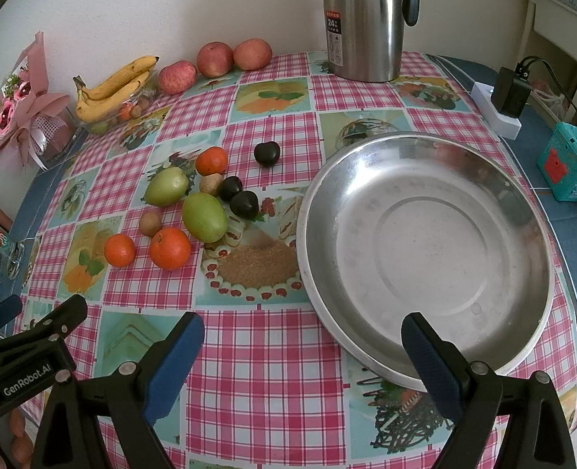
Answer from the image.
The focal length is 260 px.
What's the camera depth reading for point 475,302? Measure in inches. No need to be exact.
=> 6
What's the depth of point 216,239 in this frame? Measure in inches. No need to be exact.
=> 9
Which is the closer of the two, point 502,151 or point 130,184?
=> point 502,151
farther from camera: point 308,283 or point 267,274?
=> point 267,274
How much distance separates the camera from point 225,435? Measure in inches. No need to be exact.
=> 6
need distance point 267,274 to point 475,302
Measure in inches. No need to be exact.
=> 7
